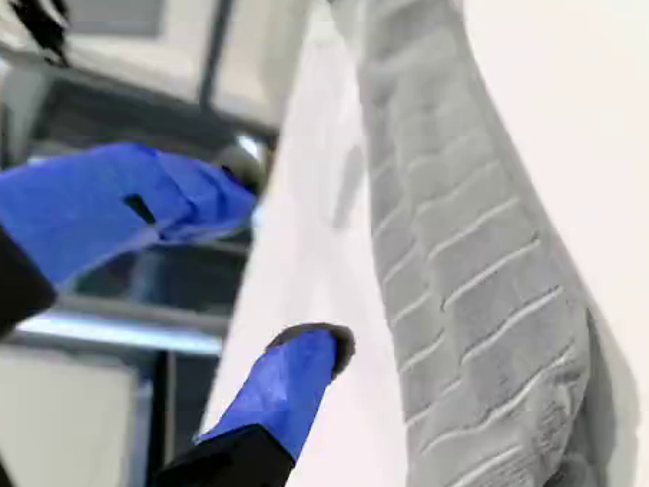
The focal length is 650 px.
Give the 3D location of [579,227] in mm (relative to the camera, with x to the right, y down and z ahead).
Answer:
(89, -6, 222)

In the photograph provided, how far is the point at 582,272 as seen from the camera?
0.706 feet

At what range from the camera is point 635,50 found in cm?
21.2

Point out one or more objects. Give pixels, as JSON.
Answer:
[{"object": "towel", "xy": [487, 360]}]

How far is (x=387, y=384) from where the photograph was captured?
343 millimetres

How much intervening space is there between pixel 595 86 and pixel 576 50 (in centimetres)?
2.3

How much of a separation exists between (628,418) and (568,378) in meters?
0.021

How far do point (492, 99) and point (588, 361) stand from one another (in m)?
0.151

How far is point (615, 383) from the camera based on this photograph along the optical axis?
191 mm

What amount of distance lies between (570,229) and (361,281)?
20.2 centimetres

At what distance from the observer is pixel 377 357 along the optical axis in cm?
36.4

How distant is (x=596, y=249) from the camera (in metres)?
0.211

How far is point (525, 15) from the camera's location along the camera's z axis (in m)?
0.286

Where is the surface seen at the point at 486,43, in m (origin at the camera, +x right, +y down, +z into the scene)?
(0.079, -0.098, 0.316)

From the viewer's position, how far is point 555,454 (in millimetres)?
176
